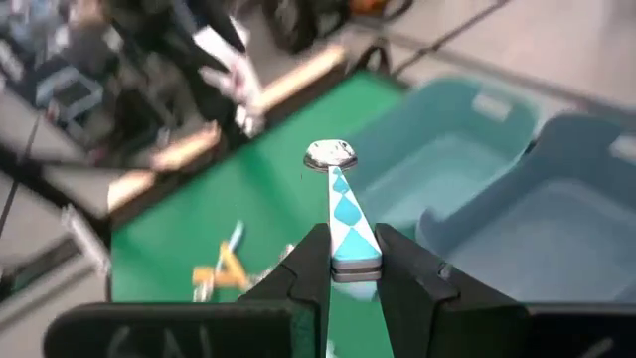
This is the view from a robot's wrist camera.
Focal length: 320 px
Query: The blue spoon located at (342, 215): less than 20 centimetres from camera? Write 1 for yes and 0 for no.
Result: 1
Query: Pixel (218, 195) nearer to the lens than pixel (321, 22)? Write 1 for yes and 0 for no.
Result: 1
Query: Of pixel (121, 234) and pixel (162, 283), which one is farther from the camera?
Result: Pixel (121, 234).
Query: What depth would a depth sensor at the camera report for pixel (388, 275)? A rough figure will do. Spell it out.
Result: Nine centimetres.
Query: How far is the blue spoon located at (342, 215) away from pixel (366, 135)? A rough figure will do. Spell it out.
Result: Forty-one centimetres.
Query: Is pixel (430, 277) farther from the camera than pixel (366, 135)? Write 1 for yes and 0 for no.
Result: 0
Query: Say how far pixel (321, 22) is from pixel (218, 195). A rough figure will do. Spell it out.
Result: Two hundred sixty-five centimetres.
